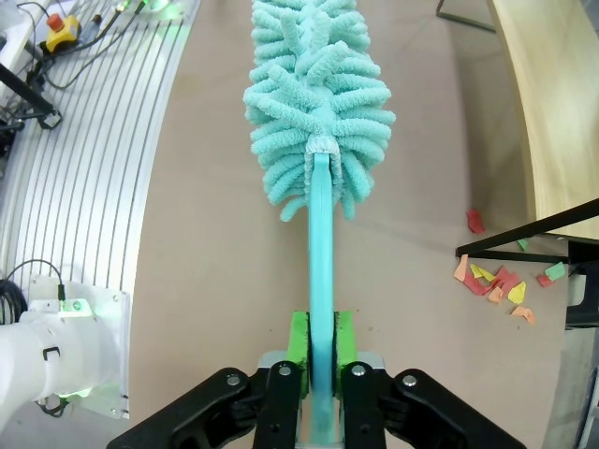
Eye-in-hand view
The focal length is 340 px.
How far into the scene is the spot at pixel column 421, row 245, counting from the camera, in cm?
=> 36.4
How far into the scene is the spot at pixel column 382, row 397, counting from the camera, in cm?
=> 9.3
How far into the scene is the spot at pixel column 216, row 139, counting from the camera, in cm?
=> 43.0
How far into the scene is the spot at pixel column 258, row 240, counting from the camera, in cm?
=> 39.8
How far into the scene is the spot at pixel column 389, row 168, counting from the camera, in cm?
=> 38.4
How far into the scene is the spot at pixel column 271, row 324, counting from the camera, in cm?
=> 37.9
